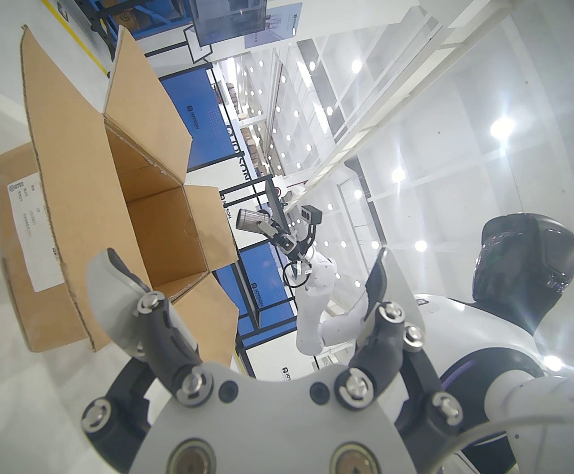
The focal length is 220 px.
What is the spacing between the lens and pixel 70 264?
11.9 centimetres

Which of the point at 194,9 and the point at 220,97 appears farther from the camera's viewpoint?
the point at 220,97

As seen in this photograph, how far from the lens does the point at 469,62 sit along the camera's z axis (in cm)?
326.6

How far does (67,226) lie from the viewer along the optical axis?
12.6 cm

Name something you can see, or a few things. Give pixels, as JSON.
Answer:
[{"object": "white printed label", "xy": [32, 224]}]

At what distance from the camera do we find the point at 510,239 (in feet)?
1.422

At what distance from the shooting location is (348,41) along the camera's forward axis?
4.234m

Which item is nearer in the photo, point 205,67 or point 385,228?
point 205,67

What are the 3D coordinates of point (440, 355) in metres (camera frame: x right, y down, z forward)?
(0.278, 0.192, 0.343)

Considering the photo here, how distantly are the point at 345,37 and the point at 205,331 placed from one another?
6.118 meters

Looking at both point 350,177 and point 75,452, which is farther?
point 350,177

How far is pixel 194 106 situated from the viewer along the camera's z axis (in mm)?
3230

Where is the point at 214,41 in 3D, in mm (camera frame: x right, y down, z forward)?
(-699, -2295, 2352)

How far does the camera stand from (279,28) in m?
2.825

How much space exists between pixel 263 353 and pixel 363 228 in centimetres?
436.7

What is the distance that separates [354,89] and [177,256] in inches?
223.71

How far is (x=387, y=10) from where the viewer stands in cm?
295.5

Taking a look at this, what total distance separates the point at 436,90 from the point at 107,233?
18.453ft
